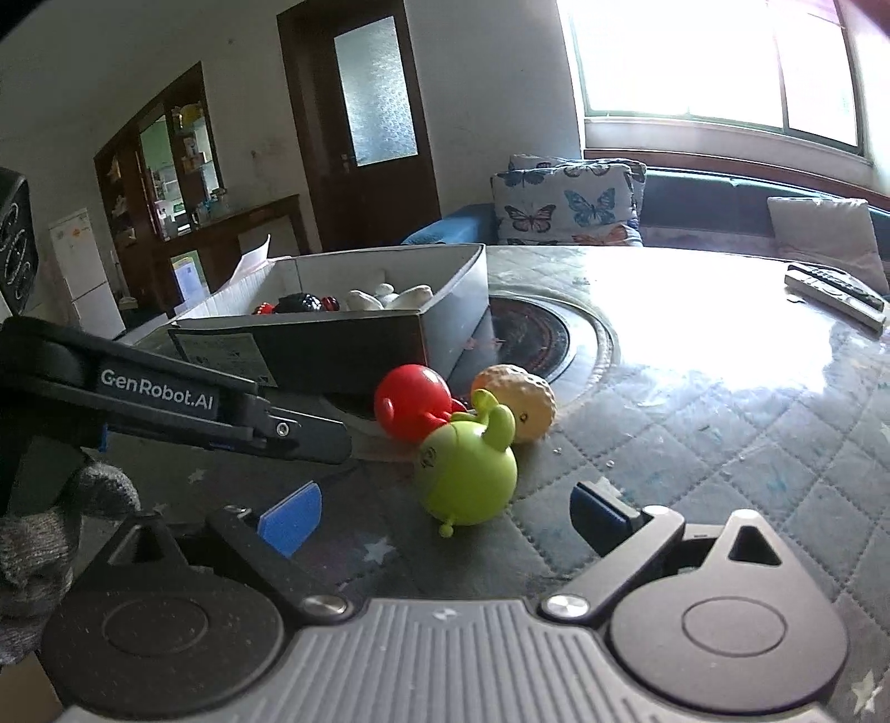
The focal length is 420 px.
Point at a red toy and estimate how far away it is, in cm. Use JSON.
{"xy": [412, 400], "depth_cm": 23.9}
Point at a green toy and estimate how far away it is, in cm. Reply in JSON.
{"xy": [465, 468], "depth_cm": 17.1}
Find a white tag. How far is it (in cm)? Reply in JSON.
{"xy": [236, 355], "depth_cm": 33.0}
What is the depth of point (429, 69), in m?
1.671
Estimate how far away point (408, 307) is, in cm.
28.1
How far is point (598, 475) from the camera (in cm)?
21.2
